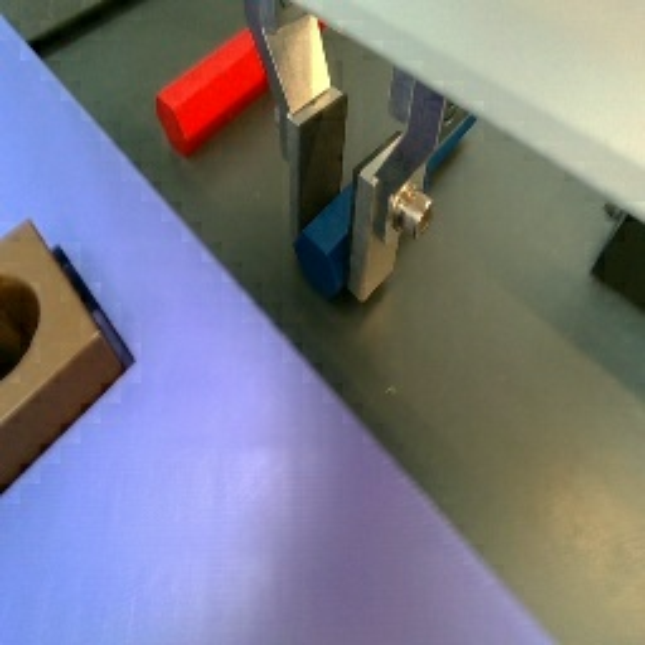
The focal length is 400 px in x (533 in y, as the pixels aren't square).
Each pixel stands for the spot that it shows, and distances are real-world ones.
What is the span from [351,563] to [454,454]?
0.073 metres

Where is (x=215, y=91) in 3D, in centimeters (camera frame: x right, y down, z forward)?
(-4.5, -8.0, 17.8)

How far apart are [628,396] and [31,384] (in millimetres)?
167

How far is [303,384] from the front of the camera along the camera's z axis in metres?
0.075

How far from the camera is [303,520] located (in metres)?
0.065

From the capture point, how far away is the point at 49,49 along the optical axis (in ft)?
0.735

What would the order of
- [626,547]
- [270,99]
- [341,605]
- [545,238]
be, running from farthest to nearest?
[270,99], [545,238], [626,547], [341,605]

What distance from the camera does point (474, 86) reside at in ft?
0.211

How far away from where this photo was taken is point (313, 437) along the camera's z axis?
0.232 ft

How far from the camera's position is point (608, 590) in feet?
0.353

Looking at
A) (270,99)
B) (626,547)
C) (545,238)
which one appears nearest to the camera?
(626,547)

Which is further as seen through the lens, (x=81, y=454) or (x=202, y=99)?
(x=202, y=99)

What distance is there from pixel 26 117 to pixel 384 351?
0.398 ft

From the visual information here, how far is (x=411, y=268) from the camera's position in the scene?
0.509 feet

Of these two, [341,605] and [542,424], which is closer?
[341,605]

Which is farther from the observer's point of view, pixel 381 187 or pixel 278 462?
pixel 381 187

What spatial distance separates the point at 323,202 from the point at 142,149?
0.095 metres

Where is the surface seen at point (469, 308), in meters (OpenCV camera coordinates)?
(0.058, -0.005, 0.147)

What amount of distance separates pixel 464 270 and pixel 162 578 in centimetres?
13.2

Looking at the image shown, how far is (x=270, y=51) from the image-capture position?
0.388 feet

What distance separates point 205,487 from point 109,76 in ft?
0.690

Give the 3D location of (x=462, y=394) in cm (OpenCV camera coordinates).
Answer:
(5.0, 1.7, 13.3)

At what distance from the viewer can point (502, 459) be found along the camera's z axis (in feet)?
0.404
